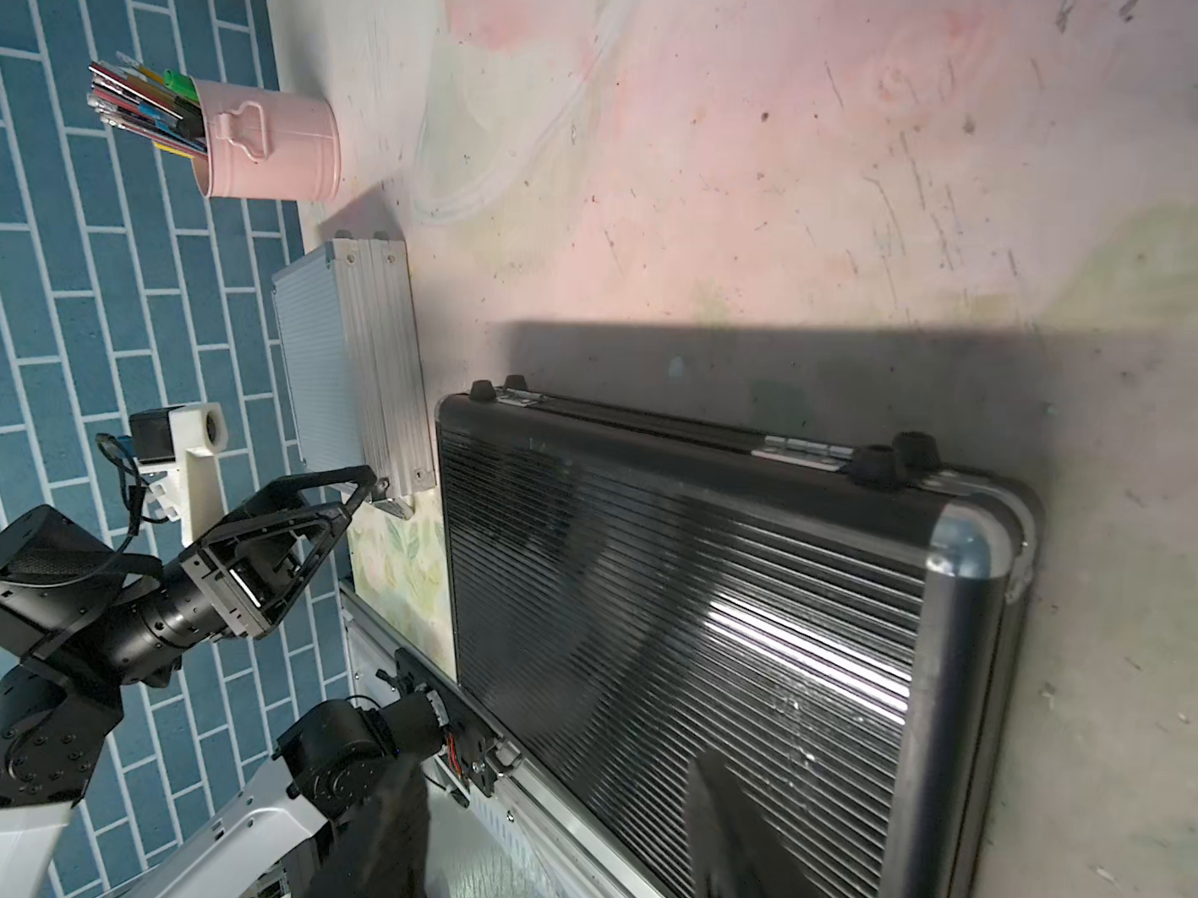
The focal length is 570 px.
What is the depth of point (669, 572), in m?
0.230
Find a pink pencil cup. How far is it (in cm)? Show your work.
Pixel: (271, 133)
Opposite edges: (206, 138), (338, 143)
Span in the image = √((338 − 206)² + (143 − 138)²) = 132 px
Actual span ≈ 11.1 cm
Distance from the camera = focal length × actual span ÷ span in the image = 570 × 11.1 ÷ 132 = 47.9 cm
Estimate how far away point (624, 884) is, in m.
0.396
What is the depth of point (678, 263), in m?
0.275
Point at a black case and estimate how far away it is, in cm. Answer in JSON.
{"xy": [705, 591], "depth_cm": 21.6}
